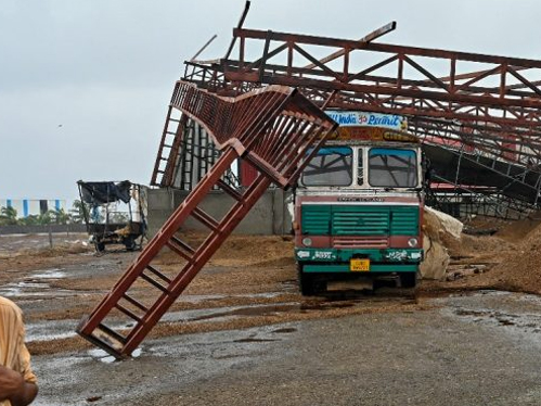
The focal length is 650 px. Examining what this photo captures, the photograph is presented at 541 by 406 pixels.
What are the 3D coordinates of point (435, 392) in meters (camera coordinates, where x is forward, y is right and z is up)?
(5.89, 1.49, -1.71)

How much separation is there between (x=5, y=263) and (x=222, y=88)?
35.5ft

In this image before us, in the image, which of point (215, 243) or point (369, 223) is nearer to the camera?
point (215, 243)

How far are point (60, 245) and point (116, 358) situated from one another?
83.7 ft

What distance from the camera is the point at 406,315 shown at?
390 inches

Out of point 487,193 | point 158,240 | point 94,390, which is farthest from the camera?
point 487,193

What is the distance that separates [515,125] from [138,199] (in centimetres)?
1662

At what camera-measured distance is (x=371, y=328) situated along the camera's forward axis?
895cm

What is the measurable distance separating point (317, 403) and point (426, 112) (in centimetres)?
1327

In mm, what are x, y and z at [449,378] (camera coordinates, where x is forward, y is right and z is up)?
(6355, 1748, -1711)

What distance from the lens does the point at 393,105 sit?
20079 mm

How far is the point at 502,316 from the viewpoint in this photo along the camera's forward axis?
32.5 feet

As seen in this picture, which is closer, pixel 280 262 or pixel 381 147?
pixel 381 147

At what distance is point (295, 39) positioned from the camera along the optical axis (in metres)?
14.0

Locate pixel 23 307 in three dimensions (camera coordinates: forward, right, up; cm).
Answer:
(1215, -464, -196)

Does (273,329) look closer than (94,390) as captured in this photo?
No

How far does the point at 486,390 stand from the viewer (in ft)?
19.4

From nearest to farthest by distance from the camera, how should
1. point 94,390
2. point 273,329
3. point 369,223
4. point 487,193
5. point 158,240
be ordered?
point 94,390, point 158,240, point 273,329, point 369,223, point 487,193

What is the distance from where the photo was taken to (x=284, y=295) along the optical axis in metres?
12.7

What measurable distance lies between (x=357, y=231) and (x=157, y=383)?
6.04m

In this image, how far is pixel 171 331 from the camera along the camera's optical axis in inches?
358

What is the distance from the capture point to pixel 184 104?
59.4 ft

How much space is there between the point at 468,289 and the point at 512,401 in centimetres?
759
